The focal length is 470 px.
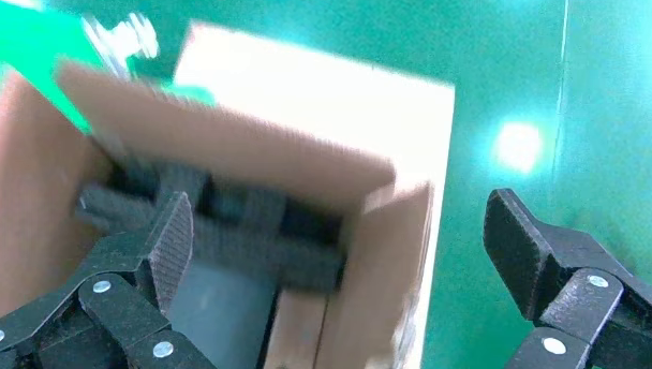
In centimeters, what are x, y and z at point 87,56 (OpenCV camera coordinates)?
(-22.6, -12.1, 43.1)

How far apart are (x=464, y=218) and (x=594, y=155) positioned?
16.5 cm

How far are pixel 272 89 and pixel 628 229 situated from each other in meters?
0.40

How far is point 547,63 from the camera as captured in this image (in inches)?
20.08

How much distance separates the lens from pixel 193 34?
1.467ft

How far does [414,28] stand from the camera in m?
0.49

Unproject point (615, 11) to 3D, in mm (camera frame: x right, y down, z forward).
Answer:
(325, -195, 531)

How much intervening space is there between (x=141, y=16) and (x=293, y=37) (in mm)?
149

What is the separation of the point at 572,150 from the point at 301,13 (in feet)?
1.05

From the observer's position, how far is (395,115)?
470 millimetres

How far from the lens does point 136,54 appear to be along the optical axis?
0.44m

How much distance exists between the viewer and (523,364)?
8.0 cm

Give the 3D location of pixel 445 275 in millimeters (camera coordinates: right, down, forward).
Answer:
(117, 89, 466)

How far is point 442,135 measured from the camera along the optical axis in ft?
1.56

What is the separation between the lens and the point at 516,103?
1.636ft

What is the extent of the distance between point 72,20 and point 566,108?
511 millimetres

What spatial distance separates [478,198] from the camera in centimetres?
48.1

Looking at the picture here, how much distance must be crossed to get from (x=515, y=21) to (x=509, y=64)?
0.05 m
